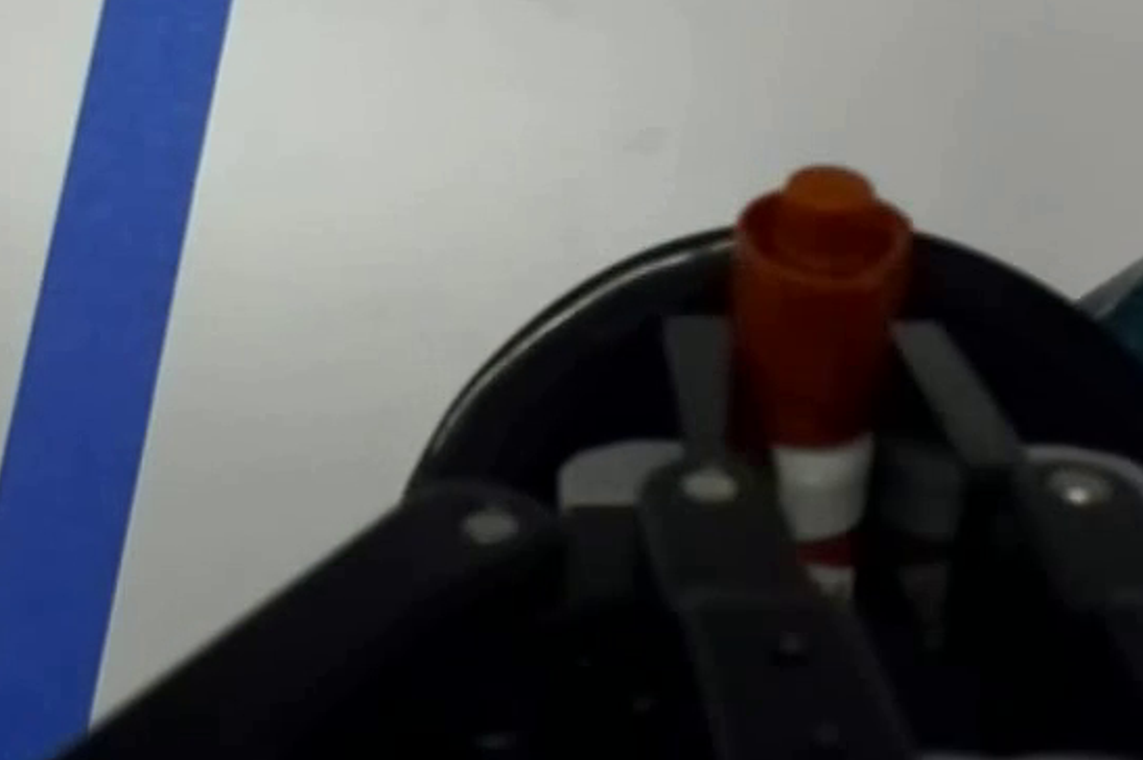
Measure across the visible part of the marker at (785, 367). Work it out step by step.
Real size ≈ 1.5 cm
Endpoints: (731, 357), (879, 385)
Size in the image = √((879 - 731)² + (385 - 357)²) = 151 px
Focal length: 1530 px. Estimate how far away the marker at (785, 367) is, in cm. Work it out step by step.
Depth = focal length × real size / size in the image = 1530 × 1.5 / 151 = 15.2 cm
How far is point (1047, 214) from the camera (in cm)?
27.3
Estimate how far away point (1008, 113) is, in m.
0.278
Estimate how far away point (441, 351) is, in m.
0.268
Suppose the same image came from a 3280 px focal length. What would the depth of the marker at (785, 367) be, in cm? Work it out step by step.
Depth = focal length × real size / size in the image = 3280 × 1.5 / 151 = 32.6 cm
